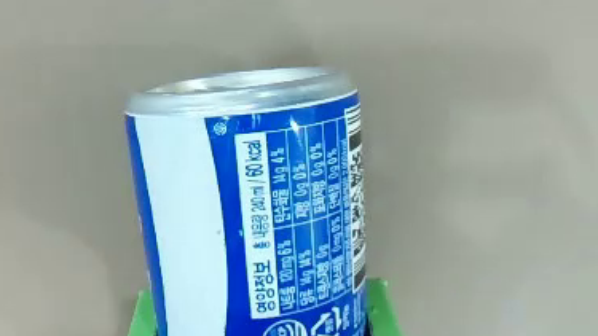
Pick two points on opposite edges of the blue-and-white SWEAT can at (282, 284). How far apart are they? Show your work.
Physical size ≈ 4.1 cm
Edge pixels: (154, 294), (364, 278)
Apparent size = √((364 - 154)² + (294 - 278)²) = 211 px
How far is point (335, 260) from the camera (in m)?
0.103
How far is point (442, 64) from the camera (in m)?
0.140
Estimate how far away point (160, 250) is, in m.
0.107
